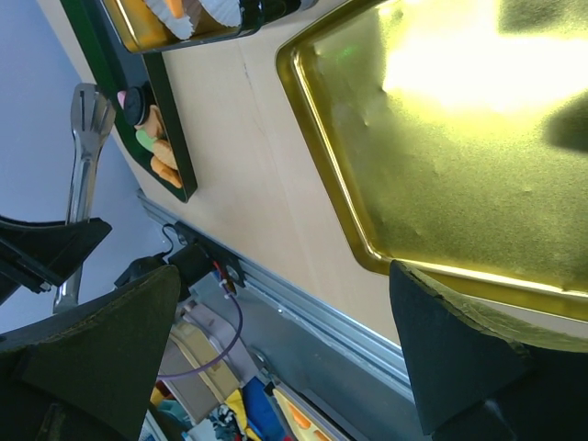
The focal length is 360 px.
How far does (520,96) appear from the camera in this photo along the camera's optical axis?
0.15 m

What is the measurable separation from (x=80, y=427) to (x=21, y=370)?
0.03 metres

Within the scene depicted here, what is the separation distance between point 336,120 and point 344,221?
7.8 centimetres

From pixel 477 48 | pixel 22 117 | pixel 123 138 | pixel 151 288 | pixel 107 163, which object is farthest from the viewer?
pixel 107 163

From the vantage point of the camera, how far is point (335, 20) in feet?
0.63

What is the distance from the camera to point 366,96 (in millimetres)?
212

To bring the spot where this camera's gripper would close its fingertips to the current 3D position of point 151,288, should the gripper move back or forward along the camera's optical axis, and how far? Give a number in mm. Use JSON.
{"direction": "back", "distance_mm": 28}

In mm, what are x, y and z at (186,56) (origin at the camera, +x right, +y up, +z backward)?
(-100, 153, -331)

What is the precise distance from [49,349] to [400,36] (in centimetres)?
18.6

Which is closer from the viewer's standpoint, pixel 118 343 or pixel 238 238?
pixel 118 343

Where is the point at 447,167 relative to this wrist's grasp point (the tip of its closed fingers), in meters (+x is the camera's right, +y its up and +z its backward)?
(0.089, 0.050, -0.050)

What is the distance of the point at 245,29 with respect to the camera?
0.17 metres

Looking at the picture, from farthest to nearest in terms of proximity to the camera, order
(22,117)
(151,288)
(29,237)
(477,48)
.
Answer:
(22,117)
(29,237)
(477,48)
(151,288)

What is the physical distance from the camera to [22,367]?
6.4cm

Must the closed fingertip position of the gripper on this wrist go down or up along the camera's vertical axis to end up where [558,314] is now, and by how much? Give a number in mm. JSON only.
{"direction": "down", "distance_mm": 28}

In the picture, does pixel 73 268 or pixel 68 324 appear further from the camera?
pixel 73 268

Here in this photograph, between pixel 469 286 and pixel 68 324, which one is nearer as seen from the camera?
pixel 68 324

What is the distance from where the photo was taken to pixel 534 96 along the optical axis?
0.493 ft

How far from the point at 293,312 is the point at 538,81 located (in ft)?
1.36

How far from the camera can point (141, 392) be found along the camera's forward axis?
112 millimetres

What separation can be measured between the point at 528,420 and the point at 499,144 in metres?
0.14

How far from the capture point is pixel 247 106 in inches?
12.09

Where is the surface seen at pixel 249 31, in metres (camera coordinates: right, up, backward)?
(-0.023, 0.095, -0.178)

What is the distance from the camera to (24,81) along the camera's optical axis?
0.62 meters

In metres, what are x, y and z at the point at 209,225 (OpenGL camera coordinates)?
(-0.133, -0.004, -0.562)

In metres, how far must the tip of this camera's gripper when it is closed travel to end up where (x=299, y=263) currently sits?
0.26

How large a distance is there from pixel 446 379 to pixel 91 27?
21.37 inches
